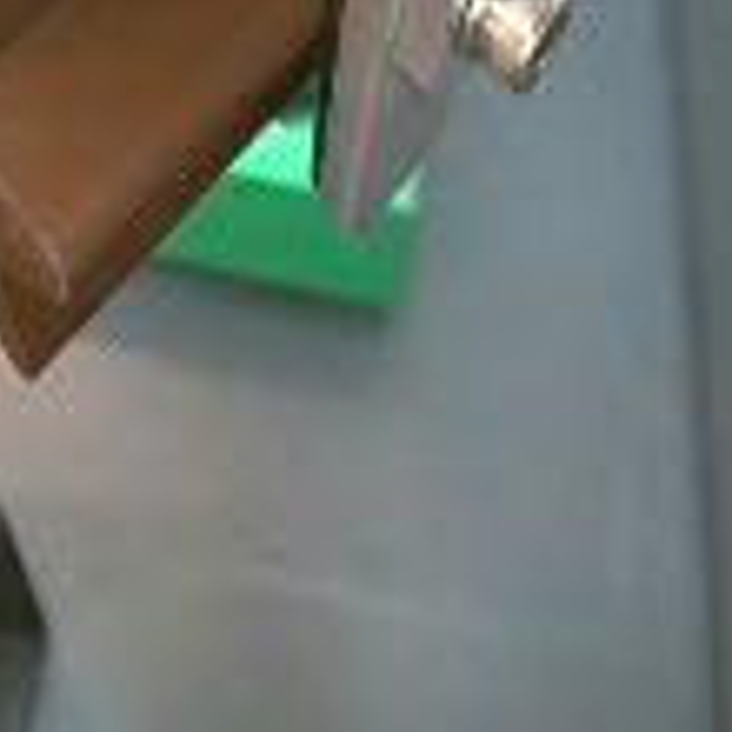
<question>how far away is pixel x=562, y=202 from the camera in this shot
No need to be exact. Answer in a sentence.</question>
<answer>Pixel x=562, y=202 sits about 0.42 metres away.</answer>
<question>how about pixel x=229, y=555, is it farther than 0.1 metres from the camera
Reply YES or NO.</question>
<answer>YES</answer>
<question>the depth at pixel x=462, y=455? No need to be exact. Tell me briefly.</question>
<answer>0.37 metres or so.</answer>
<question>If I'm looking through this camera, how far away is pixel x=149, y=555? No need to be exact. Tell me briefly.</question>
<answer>Estimated at 0.35 metres.</answer>
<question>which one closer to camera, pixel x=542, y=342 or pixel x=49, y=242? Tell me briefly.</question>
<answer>Pixel x=49, y=242.</answer>
